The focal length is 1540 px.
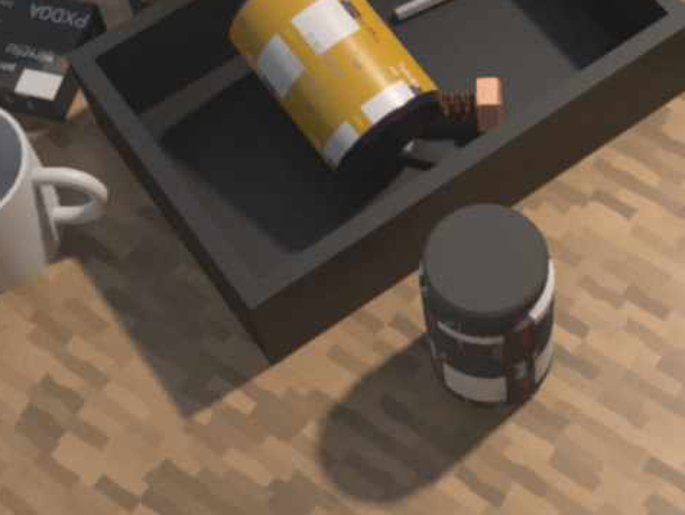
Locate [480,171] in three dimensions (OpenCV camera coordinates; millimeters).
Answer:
(75, -47, 835)

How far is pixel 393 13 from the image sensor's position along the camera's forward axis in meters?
0.962

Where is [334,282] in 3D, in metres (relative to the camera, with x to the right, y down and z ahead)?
(-0.004, 0.014, 0.832)

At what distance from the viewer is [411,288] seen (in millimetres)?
877

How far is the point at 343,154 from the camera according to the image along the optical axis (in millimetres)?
838

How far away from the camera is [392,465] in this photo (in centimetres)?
83.1

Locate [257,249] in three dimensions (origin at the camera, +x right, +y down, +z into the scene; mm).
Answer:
(-49, -5, 896)

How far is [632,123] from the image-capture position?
906 millimetres

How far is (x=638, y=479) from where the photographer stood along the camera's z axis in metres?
0.812

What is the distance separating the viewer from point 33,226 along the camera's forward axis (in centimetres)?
87.8

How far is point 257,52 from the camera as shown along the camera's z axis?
0.855 metres

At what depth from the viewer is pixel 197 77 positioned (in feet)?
3.126
